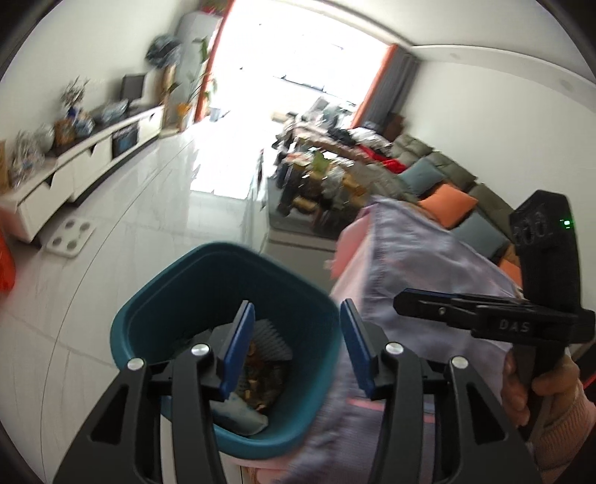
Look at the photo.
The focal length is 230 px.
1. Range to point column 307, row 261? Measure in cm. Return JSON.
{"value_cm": 89.4}
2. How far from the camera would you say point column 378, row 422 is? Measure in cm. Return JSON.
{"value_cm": 10.4}
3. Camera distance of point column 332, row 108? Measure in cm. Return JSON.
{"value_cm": 351.8}
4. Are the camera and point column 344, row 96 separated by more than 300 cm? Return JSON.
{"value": true}
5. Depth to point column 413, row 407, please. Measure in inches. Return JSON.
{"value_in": 1.8}
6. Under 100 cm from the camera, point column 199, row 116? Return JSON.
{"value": false}
